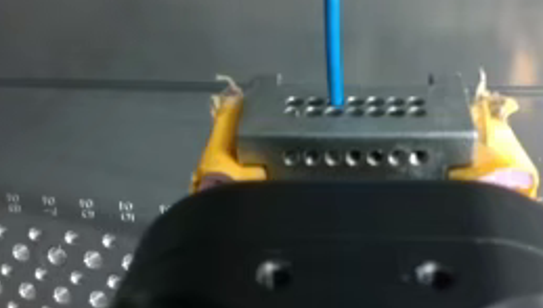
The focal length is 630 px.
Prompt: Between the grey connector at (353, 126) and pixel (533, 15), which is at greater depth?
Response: Pixel (533, 15).

